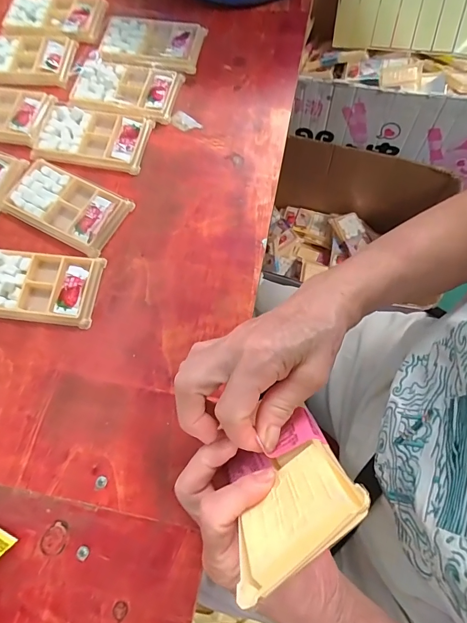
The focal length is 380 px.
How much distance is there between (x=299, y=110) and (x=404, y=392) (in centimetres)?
57.3

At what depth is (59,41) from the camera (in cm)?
53.0

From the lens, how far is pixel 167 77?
1.625 ft

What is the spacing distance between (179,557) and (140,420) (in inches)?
4.82

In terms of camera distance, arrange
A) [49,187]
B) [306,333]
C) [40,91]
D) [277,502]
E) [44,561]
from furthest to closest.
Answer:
[40,91] > [49,187] > [44,561] > [306,333] > [277,502]

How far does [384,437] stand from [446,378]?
74mm

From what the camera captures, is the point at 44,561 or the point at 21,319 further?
the point at 21,319

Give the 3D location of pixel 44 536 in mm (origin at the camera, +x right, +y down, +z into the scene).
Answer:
(-169, 201, 336)

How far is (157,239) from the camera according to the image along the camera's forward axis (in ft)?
1.411

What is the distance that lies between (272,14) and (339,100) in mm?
187

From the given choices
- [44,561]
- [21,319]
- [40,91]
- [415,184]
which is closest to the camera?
[44,561]

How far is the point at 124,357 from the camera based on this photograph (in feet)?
1.269

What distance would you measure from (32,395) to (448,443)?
0.367 meters

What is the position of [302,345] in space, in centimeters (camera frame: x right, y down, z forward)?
(4.2, 2.1, 23.0)

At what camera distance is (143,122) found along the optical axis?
1.547ft

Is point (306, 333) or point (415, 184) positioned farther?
point (415, 184)

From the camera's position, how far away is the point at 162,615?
0.310m

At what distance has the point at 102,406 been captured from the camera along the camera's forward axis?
1.215ft

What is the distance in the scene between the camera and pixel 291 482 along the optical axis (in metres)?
0.211

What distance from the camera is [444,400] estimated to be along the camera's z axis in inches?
10.95

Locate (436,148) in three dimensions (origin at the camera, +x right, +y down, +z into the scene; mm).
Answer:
(379, -303, 708)

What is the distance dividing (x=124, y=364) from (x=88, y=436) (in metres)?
0.075

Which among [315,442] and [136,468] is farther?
[136,468]
